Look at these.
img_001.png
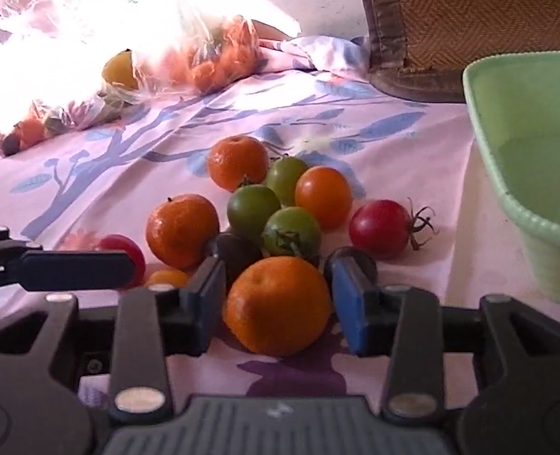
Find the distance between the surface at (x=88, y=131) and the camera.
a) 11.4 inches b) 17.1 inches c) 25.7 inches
b)
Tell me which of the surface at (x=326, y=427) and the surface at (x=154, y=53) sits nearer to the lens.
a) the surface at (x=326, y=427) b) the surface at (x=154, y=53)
a)
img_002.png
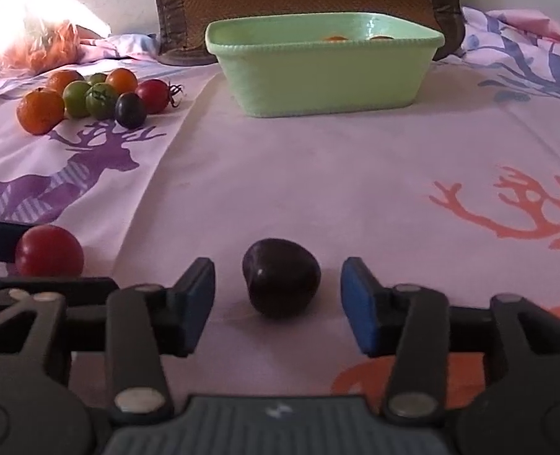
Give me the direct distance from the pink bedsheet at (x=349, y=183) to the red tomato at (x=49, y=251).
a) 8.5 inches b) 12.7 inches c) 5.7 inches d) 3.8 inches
c)
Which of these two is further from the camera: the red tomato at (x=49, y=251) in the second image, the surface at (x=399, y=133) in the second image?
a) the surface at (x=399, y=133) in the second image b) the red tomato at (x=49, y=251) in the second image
a)
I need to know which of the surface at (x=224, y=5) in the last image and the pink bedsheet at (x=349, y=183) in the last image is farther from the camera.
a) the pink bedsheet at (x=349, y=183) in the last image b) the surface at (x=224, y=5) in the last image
b)
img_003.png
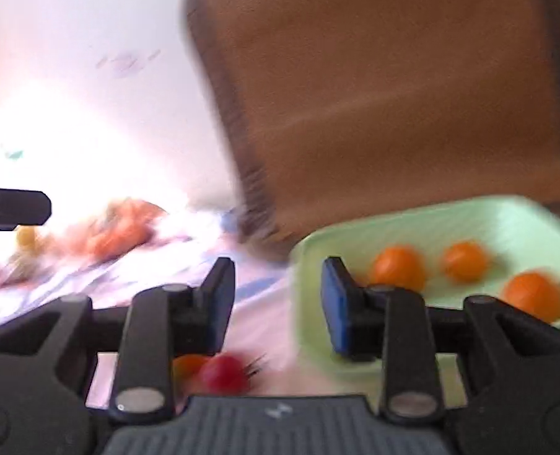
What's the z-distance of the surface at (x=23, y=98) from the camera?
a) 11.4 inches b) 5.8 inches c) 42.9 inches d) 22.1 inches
d)
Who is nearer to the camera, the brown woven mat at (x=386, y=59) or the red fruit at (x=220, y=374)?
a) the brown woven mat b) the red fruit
b)
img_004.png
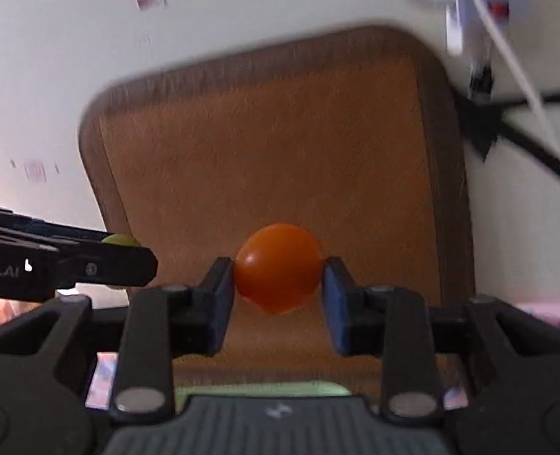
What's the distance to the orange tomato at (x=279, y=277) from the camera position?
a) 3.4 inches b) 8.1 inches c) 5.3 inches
c)
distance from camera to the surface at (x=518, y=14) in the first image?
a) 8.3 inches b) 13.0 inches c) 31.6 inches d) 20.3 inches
b)
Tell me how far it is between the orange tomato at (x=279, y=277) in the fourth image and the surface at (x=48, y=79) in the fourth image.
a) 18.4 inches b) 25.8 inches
a)
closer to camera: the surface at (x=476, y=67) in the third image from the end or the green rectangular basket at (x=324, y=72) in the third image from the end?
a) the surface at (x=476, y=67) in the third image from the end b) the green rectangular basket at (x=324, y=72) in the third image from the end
b)
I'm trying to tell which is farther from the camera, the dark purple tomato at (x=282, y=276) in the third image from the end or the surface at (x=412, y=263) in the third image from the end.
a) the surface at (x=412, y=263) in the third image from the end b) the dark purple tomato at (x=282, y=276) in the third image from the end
a)
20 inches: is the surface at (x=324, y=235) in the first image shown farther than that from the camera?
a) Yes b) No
b)
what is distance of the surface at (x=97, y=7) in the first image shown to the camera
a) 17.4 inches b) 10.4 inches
a)
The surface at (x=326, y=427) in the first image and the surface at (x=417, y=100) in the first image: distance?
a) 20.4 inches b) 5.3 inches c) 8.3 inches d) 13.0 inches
d)
